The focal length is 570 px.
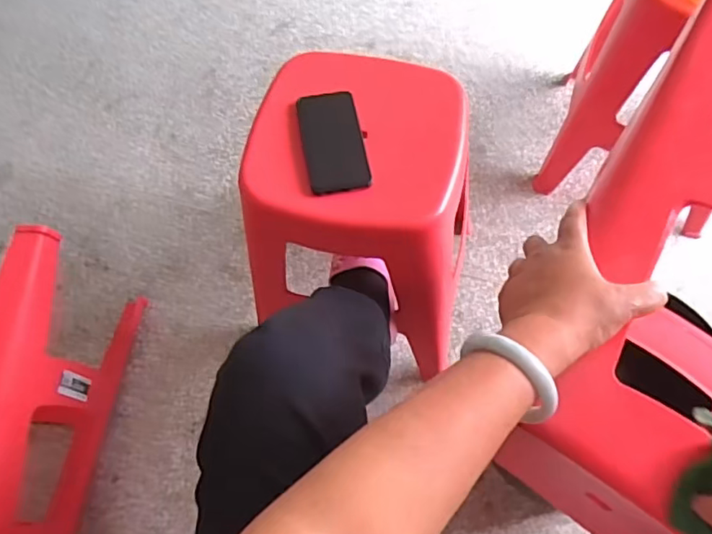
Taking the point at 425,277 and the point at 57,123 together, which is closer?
the point at 425,277

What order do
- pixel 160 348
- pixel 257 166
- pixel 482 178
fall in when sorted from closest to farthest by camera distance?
pixel 257 166, pixel 160 348, pixel 482 178

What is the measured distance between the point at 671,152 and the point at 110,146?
1191mm

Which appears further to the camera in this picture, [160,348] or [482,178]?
[482,178]

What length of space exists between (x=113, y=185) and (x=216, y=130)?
256 mm

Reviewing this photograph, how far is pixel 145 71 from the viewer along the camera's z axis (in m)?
1.41

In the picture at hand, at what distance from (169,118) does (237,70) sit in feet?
0.69

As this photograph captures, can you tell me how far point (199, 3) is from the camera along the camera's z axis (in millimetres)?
1512

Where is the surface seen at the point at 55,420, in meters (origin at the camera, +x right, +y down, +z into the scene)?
(-0.444, 0.227, 0.875)

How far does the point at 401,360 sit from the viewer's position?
3.561ft

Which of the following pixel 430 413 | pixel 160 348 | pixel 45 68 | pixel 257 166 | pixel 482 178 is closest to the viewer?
pixel 430 413

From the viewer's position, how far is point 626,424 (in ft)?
1.34

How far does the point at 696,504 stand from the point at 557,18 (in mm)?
1375

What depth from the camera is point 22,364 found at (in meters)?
0.81

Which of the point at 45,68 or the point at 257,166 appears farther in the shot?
the point at 45,68

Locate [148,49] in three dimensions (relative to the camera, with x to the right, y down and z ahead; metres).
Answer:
(-0.508, -0.535, 1.437)

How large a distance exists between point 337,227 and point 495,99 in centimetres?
78.0

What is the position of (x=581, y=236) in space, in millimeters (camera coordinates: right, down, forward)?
(186, -25, 460)

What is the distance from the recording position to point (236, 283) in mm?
1177

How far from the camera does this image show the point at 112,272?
1.20m

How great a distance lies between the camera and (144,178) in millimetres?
1281

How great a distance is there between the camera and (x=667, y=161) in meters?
0.47

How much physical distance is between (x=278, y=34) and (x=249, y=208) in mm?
883
